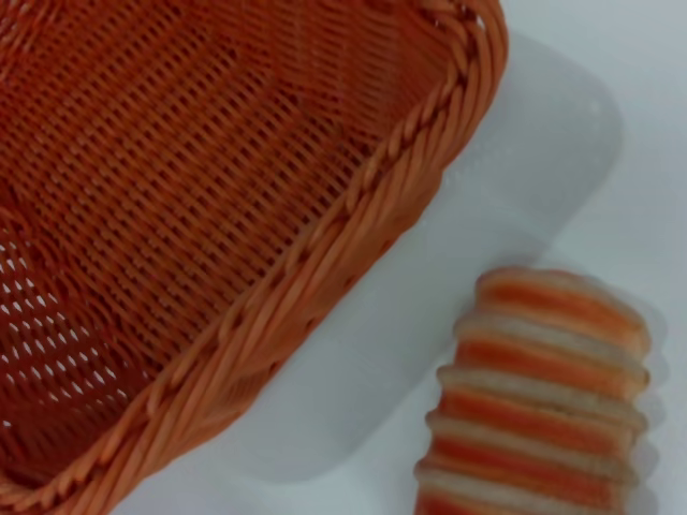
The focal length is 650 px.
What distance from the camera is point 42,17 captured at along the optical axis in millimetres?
330

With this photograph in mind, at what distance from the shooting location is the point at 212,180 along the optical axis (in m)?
0.28

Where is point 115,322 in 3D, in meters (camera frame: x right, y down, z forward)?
(-0.097, 0.026, 0.270)

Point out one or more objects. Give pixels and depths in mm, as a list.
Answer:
- bread (537, 398): 201 mm

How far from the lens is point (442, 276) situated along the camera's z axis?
0.800 feet

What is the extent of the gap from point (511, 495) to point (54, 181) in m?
0.24

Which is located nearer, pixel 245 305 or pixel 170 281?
pixel 245 305

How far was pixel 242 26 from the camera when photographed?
0.929 ft

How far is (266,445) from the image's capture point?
9.53 inches

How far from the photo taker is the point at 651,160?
0.773 feet

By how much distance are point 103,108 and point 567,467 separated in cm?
25.2

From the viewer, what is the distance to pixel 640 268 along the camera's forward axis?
0.22m

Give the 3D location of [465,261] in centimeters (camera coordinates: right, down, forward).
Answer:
(4.3, 0.1, 24.3)

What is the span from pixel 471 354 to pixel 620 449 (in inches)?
2.04

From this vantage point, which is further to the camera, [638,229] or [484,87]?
[638,229]

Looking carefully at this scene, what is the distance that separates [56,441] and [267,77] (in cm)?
17.1

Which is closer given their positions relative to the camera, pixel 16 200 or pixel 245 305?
pixel 245 305

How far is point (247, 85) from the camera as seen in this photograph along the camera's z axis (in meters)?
0.29
